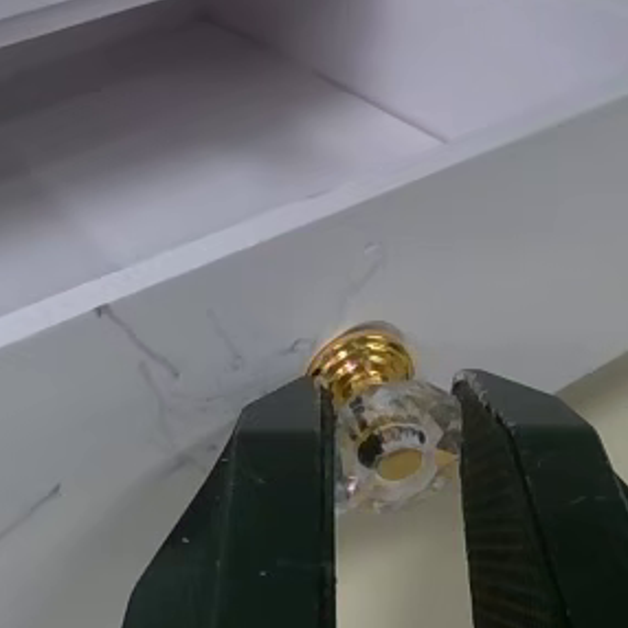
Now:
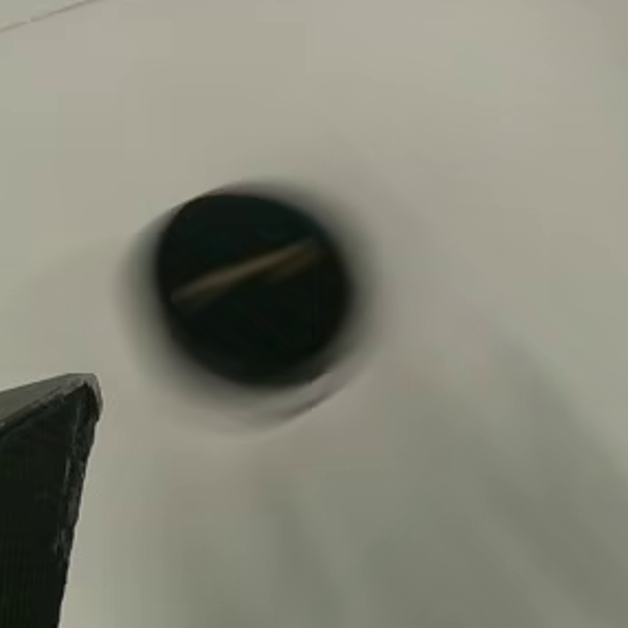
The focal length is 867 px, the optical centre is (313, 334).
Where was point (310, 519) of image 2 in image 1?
out of view
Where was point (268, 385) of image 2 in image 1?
out of view
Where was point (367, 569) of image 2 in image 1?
out of view
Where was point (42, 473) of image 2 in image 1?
on the gripper
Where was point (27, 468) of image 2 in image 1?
on the gripper
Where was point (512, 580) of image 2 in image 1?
out of view
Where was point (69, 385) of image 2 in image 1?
on the gripper
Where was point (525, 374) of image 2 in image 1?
out of view
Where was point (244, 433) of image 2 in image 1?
out of view
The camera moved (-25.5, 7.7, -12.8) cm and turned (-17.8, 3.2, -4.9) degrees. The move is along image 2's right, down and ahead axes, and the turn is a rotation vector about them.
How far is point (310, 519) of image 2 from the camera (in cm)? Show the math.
Same point in image 1: out of view, so can't triangulate
Estimated depth ≈ 19.9 cm
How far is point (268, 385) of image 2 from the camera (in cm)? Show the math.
Same point in image 1: out of view, so can't triangulate
Estimated depth ≈ 21.5 cm
